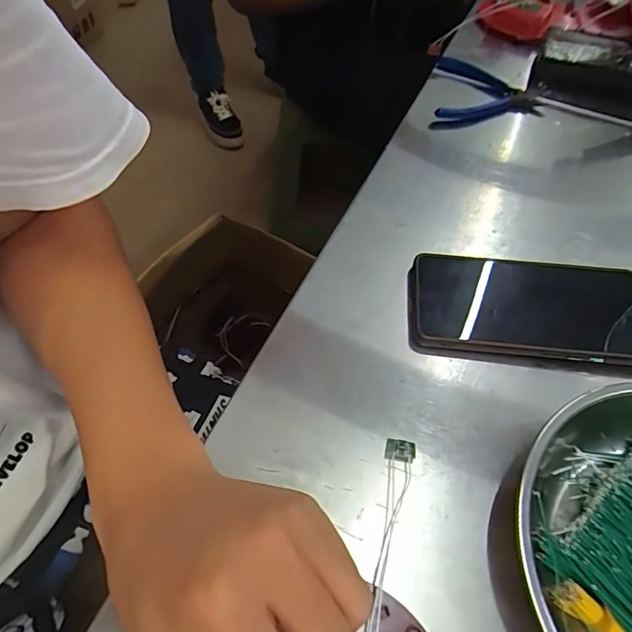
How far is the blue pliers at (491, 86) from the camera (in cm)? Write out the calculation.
Opposite edges: (434, 114), (540, 114)
Real span parallel to the image plane: about 11.0 cm
Span in pixels = 540 - 434 = 106 px
Focal length: about 460 px
Depth = focal length * real span / span in pixels = 460 * 11.0 / 106 = 47.7 cm
